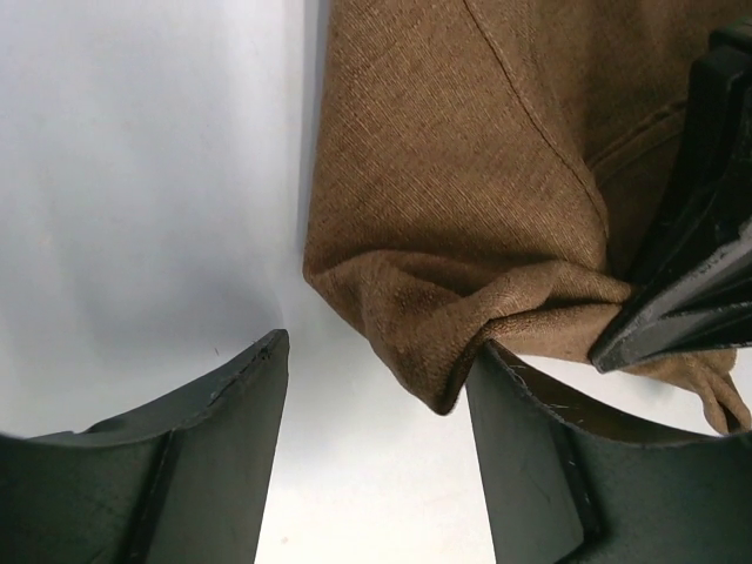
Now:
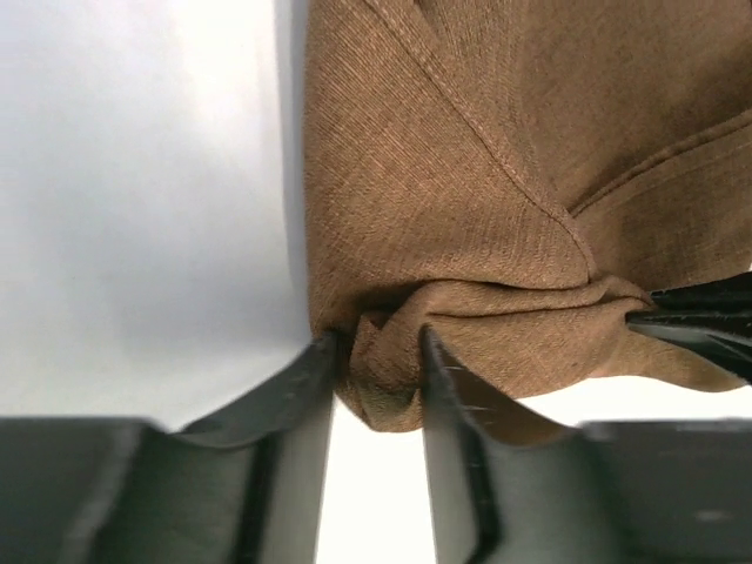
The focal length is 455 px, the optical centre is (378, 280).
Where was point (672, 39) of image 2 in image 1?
out of view
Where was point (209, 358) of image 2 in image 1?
[215, 228]
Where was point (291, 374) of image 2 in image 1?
on the gripper
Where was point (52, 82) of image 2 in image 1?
out of view
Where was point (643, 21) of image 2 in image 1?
out of view
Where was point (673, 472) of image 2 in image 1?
on the gripper
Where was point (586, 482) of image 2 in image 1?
on the gripper
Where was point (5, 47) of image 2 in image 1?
out of view
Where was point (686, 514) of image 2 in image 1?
on the gripper
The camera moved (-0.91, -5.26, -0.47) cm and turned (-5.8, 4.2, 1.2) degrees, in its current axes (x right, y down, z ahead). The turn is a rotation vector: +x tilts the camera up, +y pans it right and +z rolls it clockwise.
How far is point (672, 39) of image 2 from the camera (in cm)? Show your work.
In image 1: out of view, so can't triangulate
Depth ≈ 19.1 cm
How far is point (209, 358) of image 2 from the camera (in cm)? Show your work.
In image 1: (215, 228)
Lens distortion: small
Corrected for the turn = (215, 228) rotated by (5.8, -4.2, -1.2) degrees = (171, 182)
Disparity in y = 182 - 358 = -176 px
Pixels from centre = 182 - 280 = -98 px
Depth = (focal length * move down - pixels from centre * move ahead) / disparity = (455 * (-5.26) - (-98) * (-0.47)) / (-176) = (-2393.3 - 46.06) / (-176) = -2439.36 / (-176) = 13.9 cm
